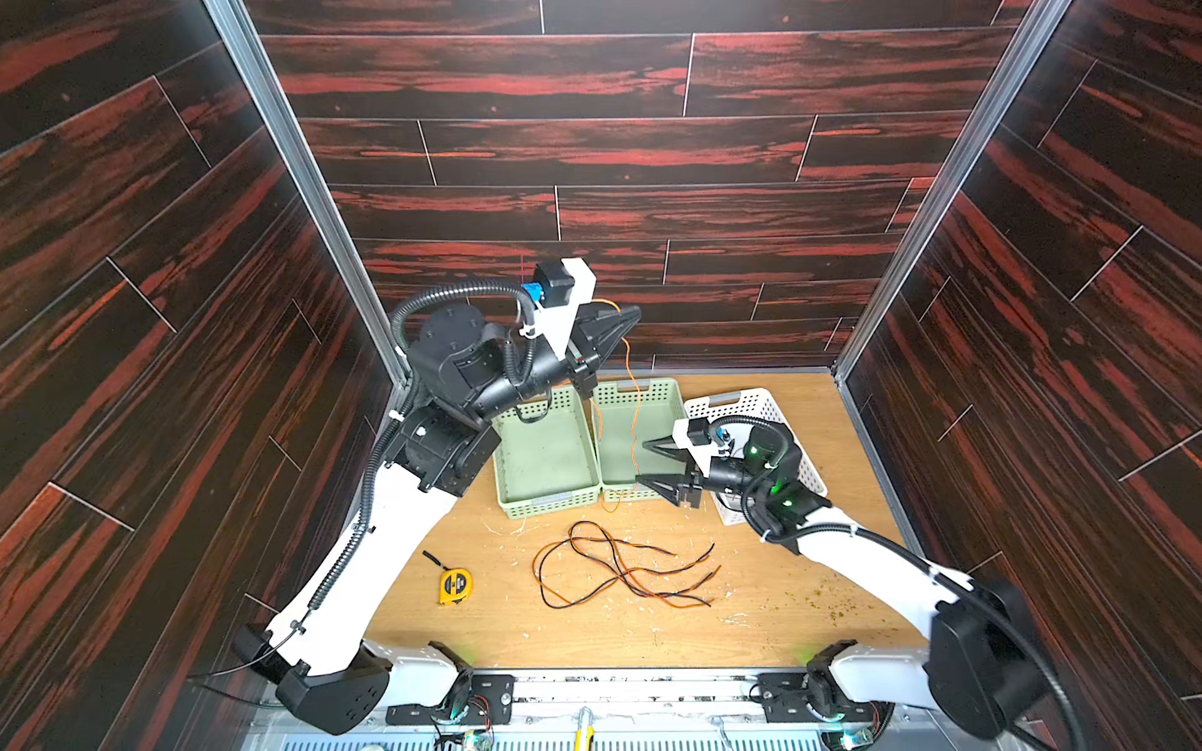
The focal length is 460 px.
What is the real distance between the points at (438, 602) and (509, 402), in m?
0.565
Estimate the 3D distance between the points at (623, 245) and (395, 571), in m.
0.758
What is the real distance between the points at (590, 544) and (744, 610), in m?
0.314
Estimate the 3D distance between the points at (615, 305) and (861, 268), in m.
0.812
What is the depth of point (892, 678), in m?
0.543
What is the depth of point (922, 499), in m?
0.952
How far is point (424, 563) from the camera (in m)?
0.904
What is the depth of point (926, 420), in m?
0.934
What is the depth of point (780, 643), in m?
0.812
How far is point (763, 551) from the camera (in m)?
0.916
